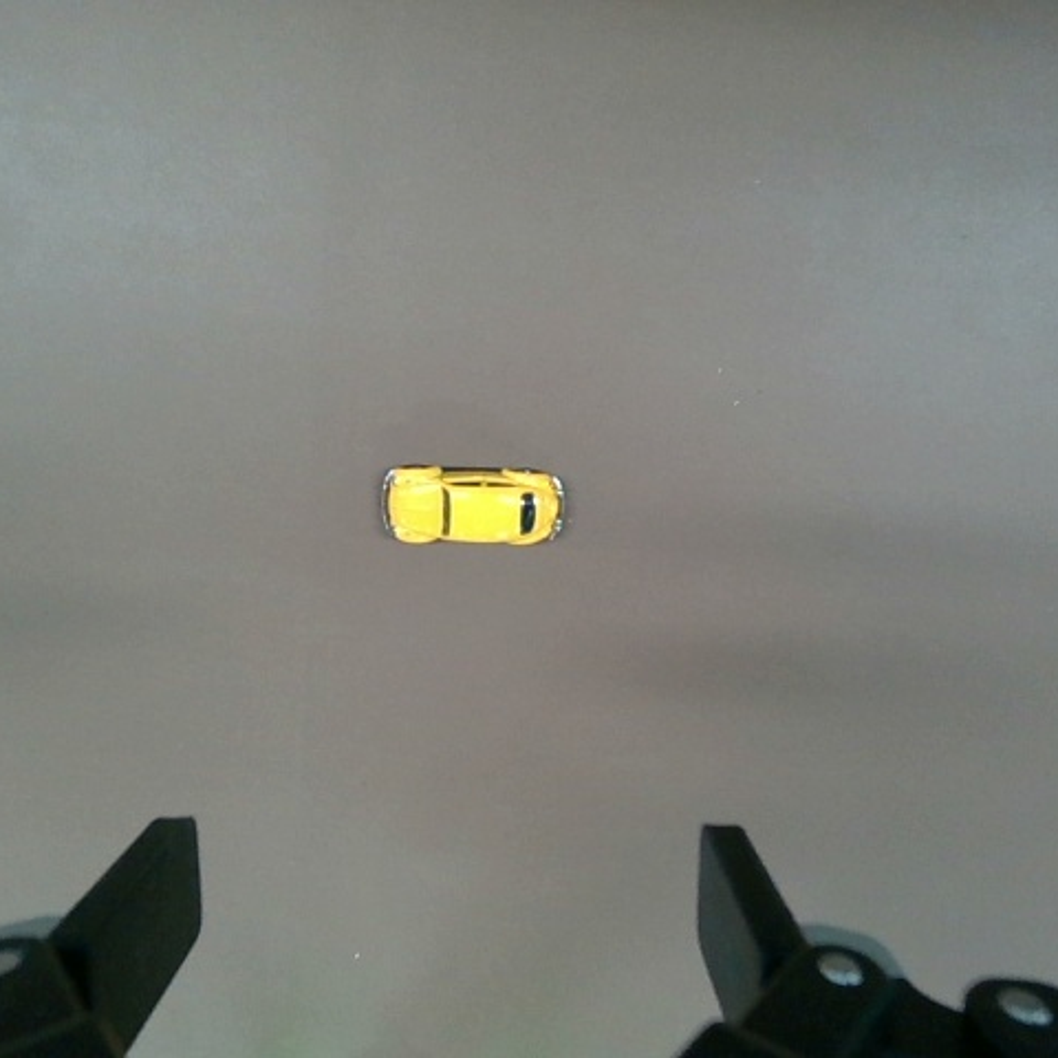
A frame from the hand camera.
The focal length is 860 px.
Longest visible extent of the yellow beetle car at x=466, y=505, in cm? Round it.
11
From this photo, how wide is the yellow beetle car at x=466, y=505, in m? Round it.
0.05
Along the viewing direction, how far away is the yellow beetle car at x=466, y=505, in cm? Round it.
51
